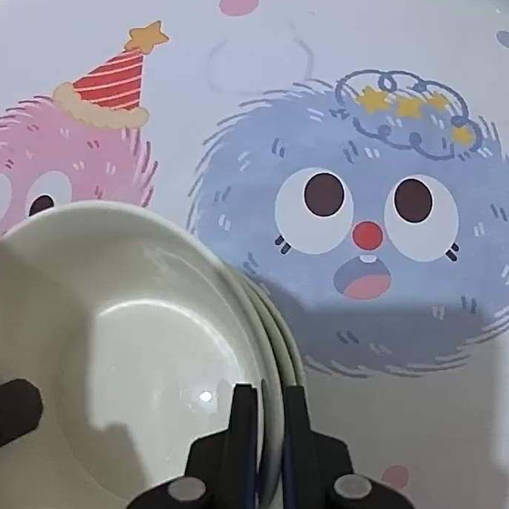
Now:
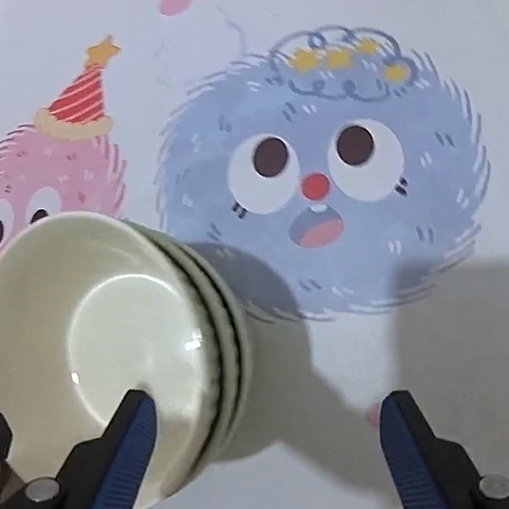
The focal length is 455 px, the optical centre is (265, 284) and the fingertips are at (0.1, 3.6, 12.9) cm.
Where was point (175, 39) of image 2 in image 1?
[233, 43]
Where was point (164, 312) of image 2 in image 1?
[188, 341]
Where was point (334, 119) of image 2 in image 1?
[396, 169]
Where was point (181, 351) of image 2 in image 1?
[193, 390]
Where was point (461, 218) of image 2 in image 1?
[503, 294]
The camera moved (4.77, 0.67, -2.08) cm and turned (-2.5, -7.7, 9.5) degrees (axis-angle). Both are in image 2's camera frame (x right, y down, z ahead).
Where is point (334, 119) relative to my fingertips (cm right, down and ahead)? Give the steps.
In image 1: (396, 169)
Lens distortion: small
Corrected for the turn = (396, 169) rotated by (2.5, 7.7, -9.5) degrees = (443, 115)
Parallax in x = 443 - 334 = 109 px
Pixels from centre = 443 - 265 = 178 px
Depth = (focal length * move right - pixels from centre * move ahead) / parallax = (455 * 4.77 - 178 * (-2.08)) / 109 = (2170.35 - (-370.24)) / 109 = 2540.59 / 109 = 23.3 cm
Right of the camera ~ 3.7 cm
Down from the camera ~ -8.9 cm
From the fingertips = (right, down, depth) - fingertips = (3.7, -8.9, 23.3) - (0.1, 3.6, 12.9) = (3.6, -12.5, 10.4) cm
Between the fingers? no
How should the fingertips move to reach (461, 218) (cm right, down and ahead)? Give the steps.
In image 1: (503, 294)
Lens distortion: too large to triangulate
Depth by eye ~ 20.8 cm
Right of the camera ~ 9.7 cm
Down from the camera ~ -3.2 cm
From the fingertips = (right, down, depth) - fingertips = (9.7, -3.2, 20.8) - (0.1, 3.6, 12.9) = (9.6, -6.8, 7.9) cm
Between the fingers? no
